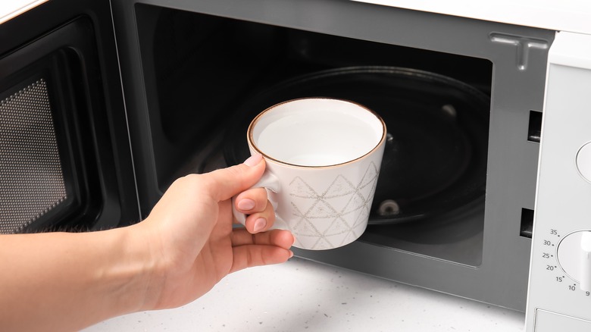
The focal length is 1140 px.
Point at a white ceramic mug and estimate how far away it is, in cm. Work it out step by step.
Position in the image: (319, 167)
Edge pixels: (311, 98), (328, 248)
Apparent size = √((328 - 311)² + (248 - 98)²) = 151 px
Physical size ≈ 10.3 cm
Depth = focal length · physical size / apparent size = 1140 · 10.3 / 151 = 77.8 cm
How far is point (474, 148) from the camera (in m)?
0.92
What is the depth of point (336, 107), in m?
0.81
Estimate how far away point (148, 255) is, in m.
0.72
